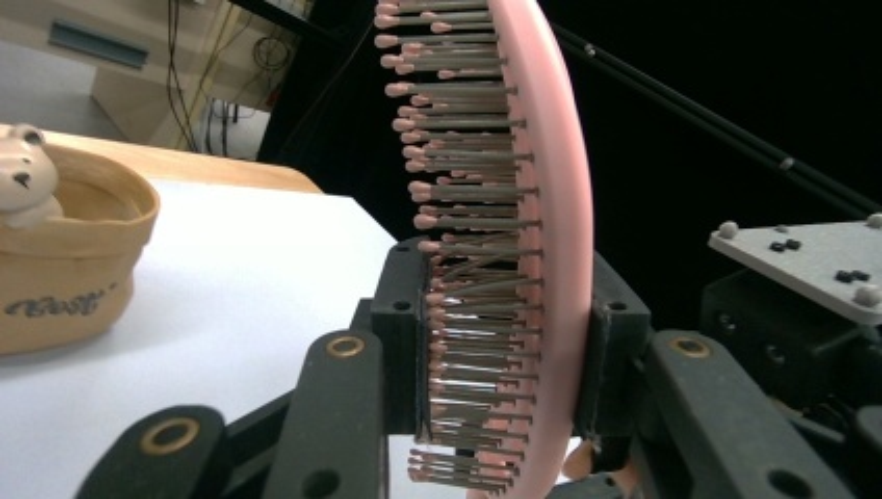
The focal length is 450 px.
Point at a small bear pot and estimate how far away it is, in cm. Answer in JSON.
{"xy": [69, 256], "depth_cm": 19.0}
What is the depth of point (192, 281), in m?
0.305
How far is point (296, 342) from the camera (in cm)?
31.3
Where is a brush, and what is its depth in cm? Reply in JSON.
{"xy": [491, 398], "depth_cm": 9.1}
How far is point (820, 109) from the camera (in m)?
0.837
